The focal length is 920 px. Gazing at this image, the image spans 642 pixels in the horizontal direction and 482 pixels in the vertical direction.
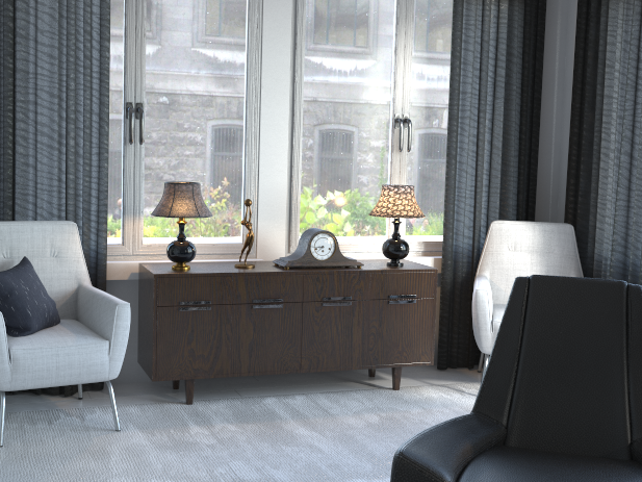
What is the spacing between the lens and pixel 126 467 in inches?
131

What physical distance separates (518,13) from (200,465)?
2974mm

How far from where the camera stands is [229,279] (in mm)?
4148

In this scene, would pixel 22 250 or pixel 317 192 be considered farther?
pixel 317 192

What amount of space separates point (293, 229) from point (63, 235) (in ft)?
3.97

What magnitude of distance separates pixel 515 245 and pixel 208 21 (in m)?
1.97

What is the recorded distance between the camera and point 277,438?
374cm

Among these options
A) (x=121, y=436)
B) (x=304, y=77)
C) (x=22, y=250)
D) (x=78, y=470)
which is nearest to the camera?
(x=78, y=470)

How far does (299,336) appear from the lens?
14.1 ft

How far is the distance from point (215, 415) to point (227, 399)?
10.7 inches

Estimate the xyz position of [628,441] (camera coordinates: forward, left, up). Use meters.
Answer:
(2.60, -0.86, -0.56)

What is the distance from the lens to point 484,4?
4.86m

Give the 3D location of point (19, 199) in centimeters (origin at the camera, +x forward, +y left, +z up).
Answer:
(414, 137, 19)

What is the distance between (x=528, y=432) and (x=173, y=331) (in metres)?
1.88

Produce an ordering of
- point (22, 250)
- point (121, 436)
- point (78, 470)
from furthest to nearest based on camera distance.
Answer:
point (22, 250) → point (121, 436) → point (78, 470)

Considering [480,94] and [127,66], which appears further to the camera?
[480,94]

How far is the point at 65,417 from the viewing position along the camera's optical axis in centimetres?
391

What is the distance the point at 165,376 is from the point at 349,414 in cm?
83

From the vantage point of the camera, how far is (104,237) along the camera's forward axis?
4.28m

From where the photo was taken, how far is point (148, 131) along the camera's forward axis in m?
4.46

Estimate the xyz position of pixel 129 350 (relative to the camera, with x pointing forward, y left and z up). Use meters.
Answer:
(4.52, 0.94, -0.54)

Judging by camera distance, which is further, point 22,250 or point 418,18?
point 418,18

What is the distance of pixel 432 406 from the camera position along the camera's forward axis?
4.30 meters
